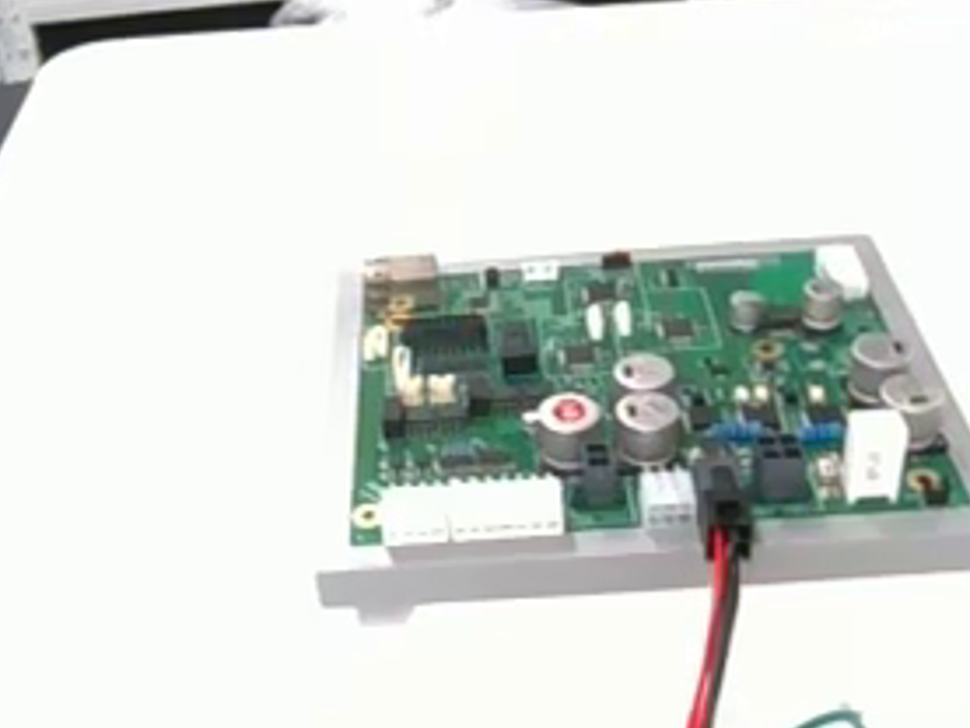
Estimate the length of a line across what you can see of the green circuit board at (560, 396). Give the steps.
Real size ≈ 15.8 cm
Opposite edges: (358, 403), (848, 388)
Size in pixels = sqrt((848 - 358)^2 + (403 - 388)^2) = 490 px
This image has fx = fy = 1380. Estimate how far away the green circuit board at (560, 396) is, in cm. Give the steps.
Distance = focal length * real size / size in pixels = 1380 * 15.8 / 490 = 44.5 cm
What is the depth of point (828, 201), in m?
0.827
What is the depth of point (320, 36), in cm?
107.7
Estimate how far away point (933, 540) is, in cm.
38.0
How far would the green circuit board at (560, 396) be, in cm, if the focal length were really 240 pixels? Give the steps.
Distance = focal length * real size / size in pixels = 240 * 15.8 / 490 = 7.7 cm
